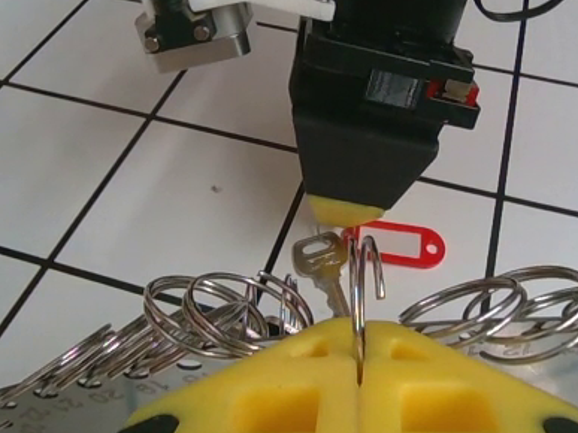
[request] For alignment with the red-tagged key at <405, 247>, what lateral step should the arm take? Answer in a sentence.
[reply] Seen from the wrist camera, the red-tagged key at <405, 247> is offset from the fingertips by 23 mm right.
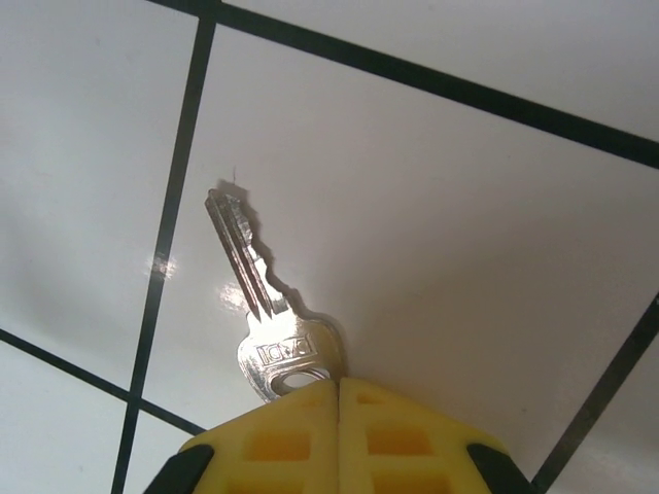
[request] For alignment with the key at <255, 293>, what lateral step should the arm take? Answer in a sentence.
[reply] Seen from the wrist camera, the key at <255, 293> is offset from the fingertips by 19 mm left.
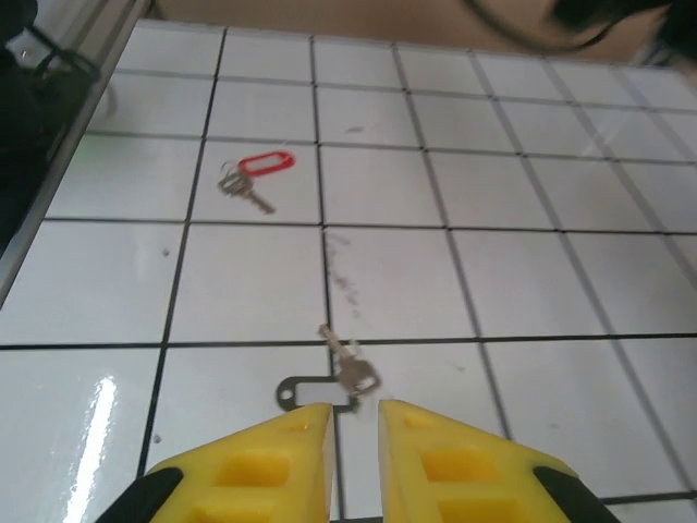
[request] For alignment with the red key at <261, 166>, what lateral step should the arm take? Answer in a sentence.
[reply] Seen from the wrist camera, the red key at <261, 166> is offset from the fingertips by 76 mm left.
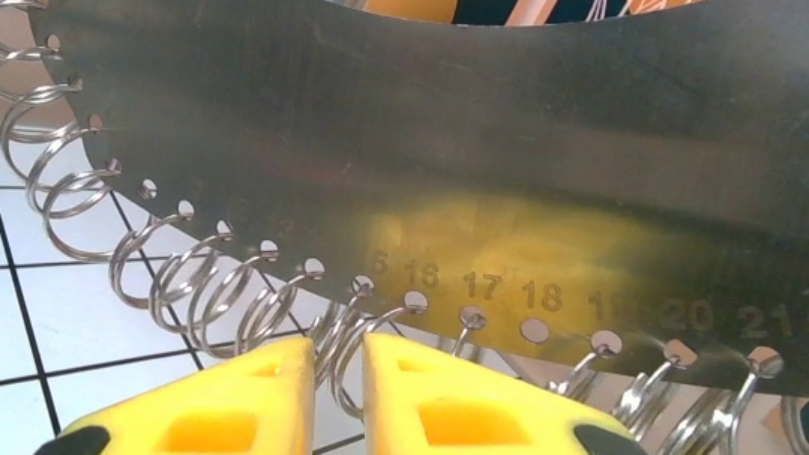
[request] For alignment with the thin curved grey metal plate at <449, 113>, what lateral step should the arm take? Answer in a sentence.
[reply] Seen from the wrist camera, the thin curved grey metal plate at <449, 113> is offset from the fingertips by 17 mm right.
